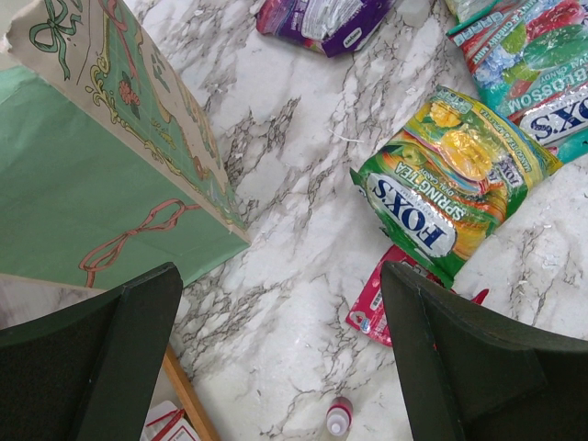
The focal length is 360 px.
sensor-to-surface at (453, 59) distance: 0.365 metres
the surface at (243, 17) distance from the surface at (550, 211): 0.392 metres
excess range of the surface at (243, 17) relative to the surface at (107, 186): 0.230 metres
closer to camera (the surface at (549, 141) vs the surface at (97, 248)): The surface at (97, 248)
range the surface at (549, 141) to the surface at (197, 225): 0.320 metres
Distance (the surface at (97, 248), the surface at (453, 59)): 0.369 metres
